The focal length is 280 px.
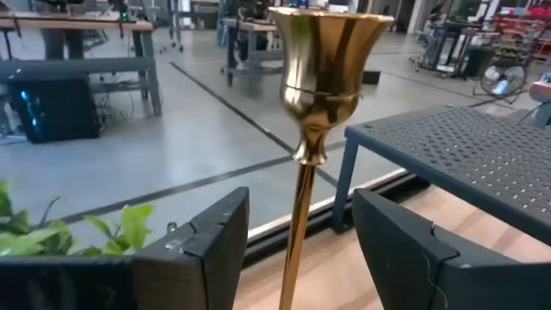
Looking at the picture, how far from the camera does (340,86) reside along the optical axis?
92mm

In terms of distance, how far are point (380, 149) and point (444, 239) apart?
19.9cm

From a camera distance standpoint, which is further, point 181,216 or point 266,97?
point 266,97

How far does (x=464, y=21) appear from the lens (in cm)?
488.9

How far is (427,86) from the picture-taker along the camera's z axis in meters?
4.64

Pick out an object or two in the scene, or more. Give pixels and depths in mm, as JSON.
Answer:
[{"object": "tall gold candlestick", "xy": [323, 69], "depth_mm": 89}]

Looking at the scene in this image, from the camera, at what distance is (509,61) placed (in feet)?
15.61

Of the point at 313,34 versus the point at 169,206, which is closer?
the point at 313,34

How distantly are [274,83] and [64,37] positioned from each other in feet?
8.32

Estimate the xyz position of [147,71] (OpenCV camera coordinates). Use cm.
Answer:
(-126.1, -84.2, 269.9)

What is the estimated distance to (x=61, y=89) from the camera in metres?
2.03

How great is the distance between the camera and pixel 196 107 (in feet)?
10.23

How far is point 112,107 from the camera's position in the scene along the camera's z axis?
2.87 meters

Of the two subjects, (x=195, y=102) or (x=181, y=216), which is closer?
(x=181, y=216)

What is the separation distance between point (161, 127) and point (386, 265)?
107.91 inches

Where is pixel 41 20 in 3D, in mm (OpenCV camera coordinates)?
(-1573, -923, 1846)

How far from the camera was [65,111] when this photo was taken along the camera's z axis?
2.10 metres

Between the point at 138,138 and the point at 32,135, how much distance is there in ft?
2.40
